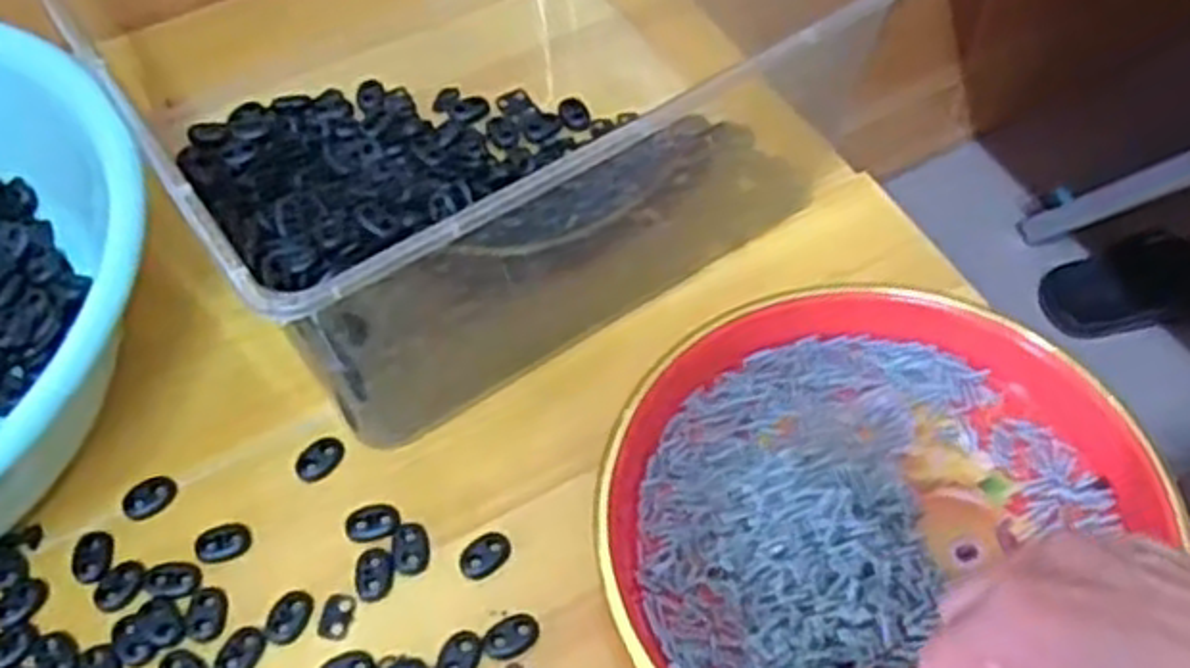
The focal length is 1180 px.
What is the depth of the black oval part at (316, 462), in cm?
51.5
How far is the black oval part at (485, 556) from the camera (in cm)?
48.8
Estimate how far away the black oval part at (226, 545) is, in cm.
49.4
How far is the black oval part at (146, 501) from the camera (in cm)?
50.7
